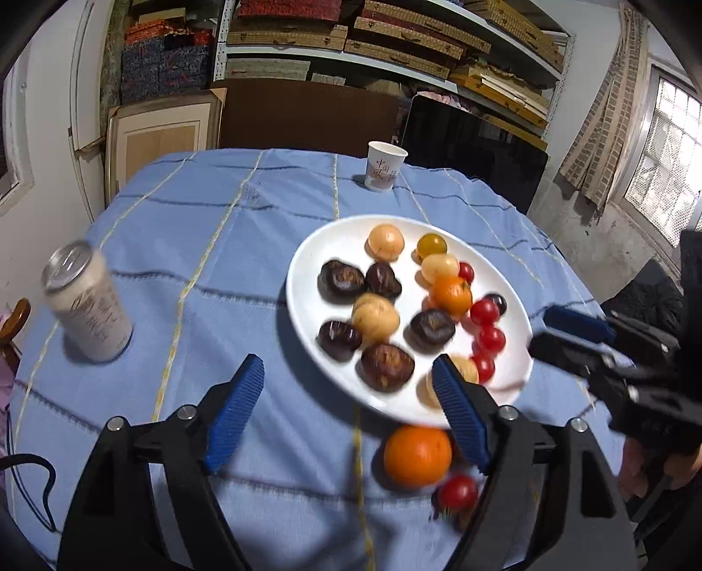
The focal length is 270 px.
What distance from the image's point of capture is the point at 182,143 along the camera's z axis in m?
0.93

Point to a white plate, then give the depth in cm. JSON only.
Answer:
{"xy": [316, 246], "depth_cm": 26.8}

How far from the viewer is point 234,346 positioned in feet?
0.66

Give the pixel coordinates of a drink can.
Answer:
(88,303)

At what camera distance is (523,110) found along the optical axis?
1.05 meters

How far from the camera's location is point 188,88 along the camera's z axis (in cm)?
86.2

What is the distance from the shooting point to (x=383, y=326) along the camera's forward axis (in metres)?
0.20

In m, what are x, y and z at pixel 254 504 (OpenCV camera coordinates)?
(-0.059, 0.138, 0.125)

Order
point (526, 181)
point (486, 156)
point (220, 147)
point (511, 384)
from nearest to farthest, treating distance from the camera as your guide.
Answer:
point (511, 384)
point (220, 147)
point (486, 156)
point (526, 181)

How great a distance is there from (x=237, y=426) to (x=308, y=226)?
295 millimetres

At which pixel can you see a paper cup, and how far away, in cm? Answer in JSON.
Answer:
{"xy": [386, 167], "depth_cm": 43.3}

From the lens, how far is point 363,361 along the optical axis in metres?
0.19

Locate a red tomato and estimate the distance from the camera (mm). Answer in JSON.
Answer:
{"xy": [457, 492], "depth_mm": 132}

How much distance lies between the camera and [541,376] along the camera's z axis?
0.775 ft

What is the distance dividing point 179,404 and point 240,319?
94 mm

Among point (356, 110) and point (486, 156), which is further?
point (486, 156)

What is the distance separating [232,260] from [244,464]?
0.675 feet

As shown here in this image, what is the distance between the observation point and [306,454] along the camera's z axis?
15.5 centimetres

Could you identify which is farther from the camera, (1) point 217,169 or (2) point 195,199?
(1) point 217,169

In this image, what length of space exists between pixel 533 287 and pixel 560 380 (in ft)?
0.50

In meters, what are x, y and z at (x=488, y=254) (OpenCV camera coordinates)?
(0.237, -0.059, 0.404)
